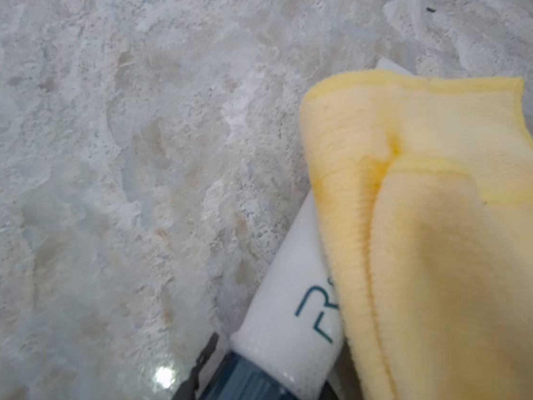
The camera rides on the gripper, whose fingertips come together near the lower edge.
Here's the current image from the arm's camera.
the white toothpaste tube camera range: 3.3 in
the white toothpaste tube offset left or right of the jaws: 0.1 in to the right
